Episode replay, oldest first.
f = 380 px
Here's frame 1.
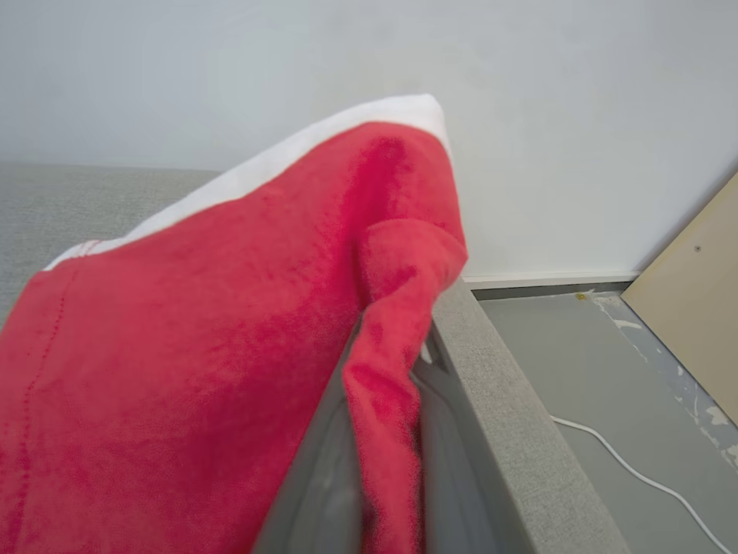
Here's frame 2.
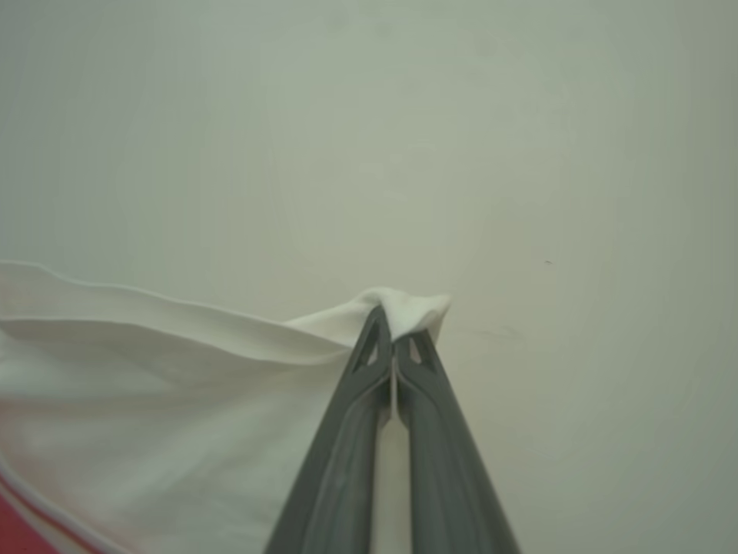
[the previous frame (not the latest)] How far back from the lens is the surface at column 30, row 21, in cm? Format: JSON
{"estimate_cm": 33.9}
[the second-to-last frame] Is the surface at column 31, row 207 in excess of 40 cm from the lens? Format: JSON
{"estimate": false}
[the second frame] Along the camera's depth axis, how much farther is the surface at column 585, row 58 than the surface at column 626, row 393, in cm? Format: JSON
{"estimate_cm": 9.9}
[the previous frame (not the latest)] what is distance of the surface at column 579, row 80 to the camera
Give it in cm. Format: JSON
{"estimate_cm": 46.1}
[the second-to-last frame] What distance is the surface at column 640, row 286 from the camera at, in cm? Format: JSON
{"estimate_cm": 76.6}
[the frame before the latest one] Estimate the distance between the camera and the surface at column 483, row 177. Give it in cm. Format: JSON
{"estimate_cm": 53.2}
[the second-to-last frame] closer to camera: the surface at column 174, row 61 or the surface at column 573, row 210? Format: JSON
{"estimate": "surface at column 174, row 61"}
